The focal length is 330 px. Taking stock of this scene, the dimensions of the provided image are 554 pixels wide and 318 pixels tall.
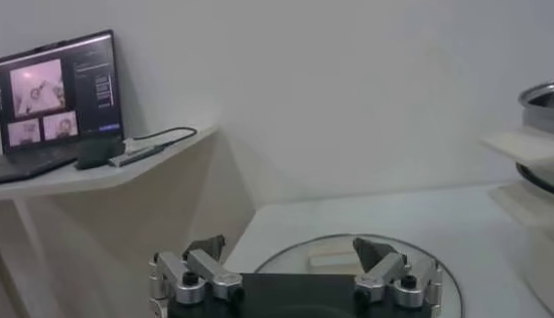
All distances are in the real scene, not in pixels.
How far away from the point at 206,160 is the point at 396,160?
1.407 ft

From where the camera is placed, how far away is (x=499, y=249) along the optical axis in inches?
18.11

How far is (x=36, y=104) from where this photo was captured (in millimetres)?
809

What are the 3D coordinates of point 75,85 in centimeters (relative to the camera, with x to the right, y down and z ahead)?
(-47.9, -17.5, 78.1)

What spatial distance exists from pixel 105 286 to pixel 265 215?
0.627 metres

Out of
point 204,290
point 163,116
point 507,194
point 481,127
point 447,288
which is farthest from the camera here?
point 163,116

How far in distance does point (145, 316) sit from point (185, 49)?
784 mm

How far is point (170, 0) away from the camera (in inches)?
28.20

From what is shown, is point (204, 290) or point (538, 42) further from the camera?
point (538, 42)

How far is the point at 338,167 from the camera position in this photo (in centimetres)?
72.0

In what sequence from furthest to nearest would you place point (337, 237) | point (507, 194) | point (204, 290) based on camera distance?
point (337, 237), point (507, 194), point (204, 290)

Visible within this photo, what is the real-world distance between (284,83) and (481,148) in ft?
1.356

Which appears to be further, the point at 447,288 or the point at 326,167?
the point at 326,167

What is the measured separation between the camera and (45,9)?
79.5 cm

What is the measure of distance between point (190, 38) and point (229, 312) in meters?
0.691

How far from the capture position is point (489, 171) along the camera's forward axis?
0.648 meters

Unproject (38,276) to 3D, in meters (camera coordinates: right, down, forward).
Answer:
(-0.610, 0.300, 0.838)

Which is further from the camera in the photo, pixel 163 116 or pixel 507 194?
pixel 163 116

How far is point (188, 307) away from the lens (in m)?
0.148

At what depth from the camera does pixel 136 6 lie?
738 millimetres

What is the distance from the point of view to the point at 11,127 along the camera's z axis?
83.0 centimetres

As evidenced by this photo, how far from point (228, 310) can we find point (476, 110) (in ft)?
2.129

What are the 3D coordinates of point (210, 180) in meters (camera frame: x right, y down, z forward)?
(-0.163, 0.053, 0.806)
